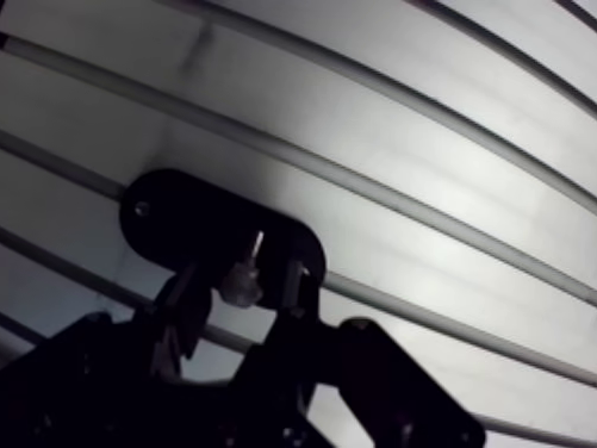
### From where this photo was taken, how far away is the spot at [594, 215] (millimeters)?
228 mm.

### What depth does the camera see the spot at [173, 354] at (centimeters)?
13.4 cm.

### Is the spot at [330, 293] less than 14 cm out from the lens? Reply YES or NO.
NO.

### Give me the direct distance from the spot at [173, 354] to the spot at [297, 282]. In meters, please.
0.054 m.

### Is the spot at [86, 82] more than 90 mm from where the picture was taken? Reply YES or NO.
YES.

